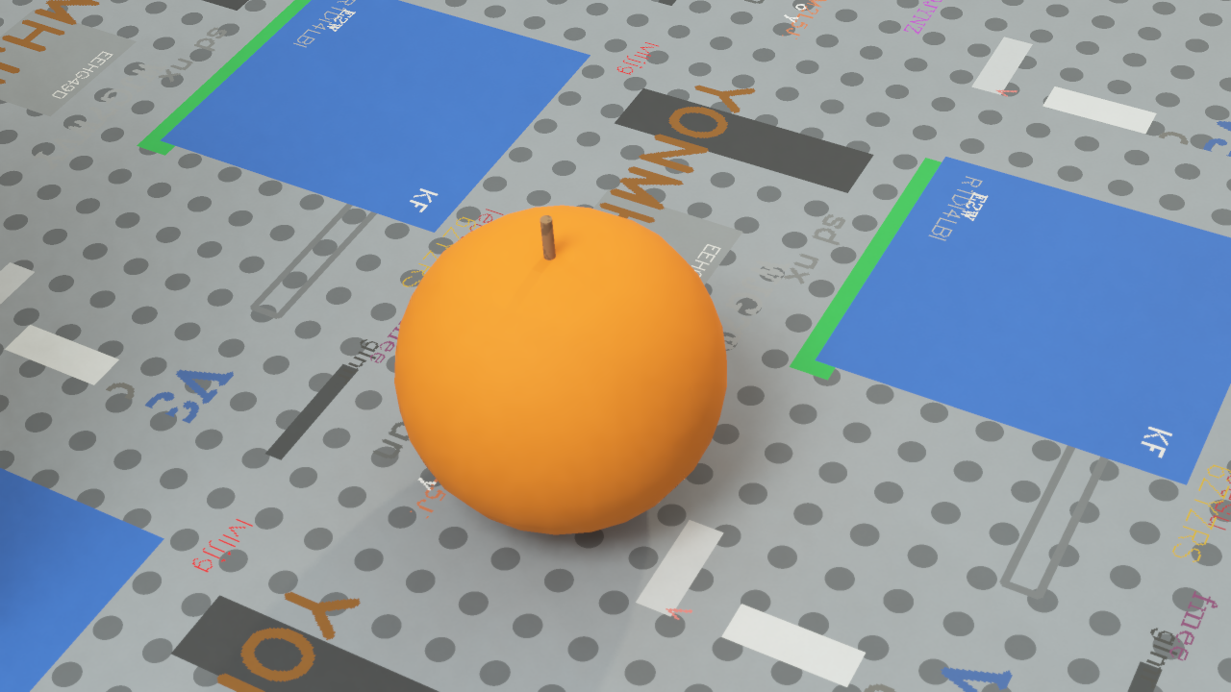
Comparing the point at (x=328, y=441) with the point at (x=297, y=92), the nearer to the camera is the point at (x=328, y=441).
The depth at the point at (x=1096, y=413) is 17.6 inches.
Measured point to point, the point at (x=1148, y=659) and the point at (x=328, y=441) are 7.5 inches apart.
The point at (x=615, y=243) lies at a distance from the point at (x=517, y=522) of about 2.5 inches.
The distance between the camera and the point at (x=517, y=522) comes out to 16.0 inches.
The distance separating the point at (x=214, y=631) and the point at (x=297, y=92) is roughly 7.5 inches.
